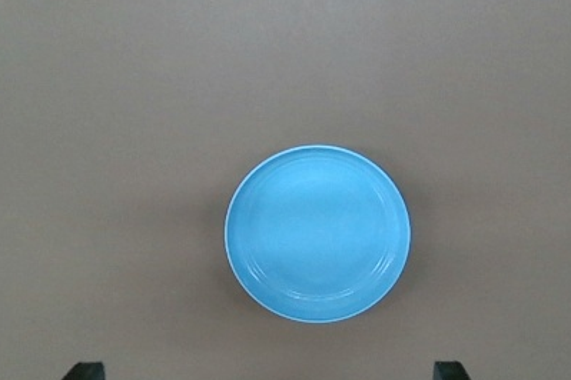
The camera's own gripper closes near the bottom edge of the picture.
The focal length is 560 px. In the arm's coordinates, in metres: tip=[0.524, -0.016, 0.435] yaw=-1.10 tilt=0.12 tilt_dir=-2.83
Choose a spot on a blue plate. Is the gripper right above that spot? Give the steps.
Blue plate: pixel (316, 233)
Spot straight below the gripper: (304, 140)
Error right in the image ≈ 0.012 m
Error up in the image ≈ -0.102 m
Image right, in the arm's axes = (cos(yaw), sin(yaw)) = (cos(-1.10), sin(-1.10)) = (0.454, -0.891)
Image up, in the arm's axes = (-sin(yaw), cos(yaw)) = (0.891, 0.454)
Move = error right × image right + error up × image up = 0.012 × (0.454, -0.891) + (-0.102) × (0.891, 0.454) = (-0.085, -0.057) m
Target = tip + move = (0.524, -0.016) + (-0.085, -0.057) = (0.439, -0.073) m
Distance to move = √((-0.085)² + (-0.057)²) = 0.102 m
Lined up (within 0.02 m)? 0.102 ≥ 0.02, so no
